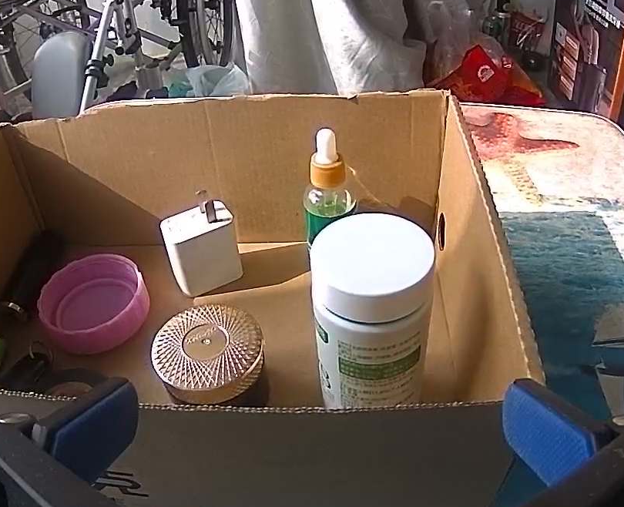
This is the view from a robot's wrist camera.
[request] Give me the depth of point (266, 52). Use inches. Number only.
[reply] 52.8
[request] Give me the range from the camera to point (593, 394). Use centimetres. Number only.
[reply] 31.1
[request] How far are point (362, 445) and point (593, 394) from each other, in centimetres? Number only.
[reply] 18.9
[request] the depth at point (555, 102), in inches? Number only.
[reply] 62.7
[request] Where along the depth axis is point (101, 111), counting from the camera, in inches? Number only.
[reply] 14.3
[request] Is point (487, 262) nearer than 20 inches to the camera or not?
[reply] Yes.
